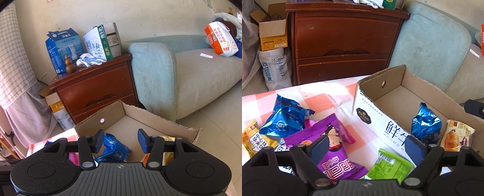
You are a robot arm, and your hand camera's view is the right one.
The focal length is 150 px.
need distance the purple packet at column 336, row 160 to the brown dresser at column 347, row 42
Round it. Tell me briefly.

Close to 0.48 metres.

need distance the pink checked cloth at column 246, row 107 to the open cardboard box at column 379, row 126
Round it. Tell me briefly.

Close to 0.31 metres.

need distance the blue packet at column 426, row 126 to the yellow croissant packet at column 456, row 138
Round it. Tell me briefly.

Close to 0.10 metres.

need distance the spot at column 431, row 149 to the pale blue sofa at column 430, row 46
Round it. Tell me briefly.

Close to 0.51 metres.

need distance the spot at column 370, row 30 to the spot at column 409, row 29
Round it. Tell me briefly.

Close to 0.17 metres.

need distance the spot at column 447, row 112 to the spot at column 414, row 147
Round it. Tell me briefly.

Close to 0.31 metres.

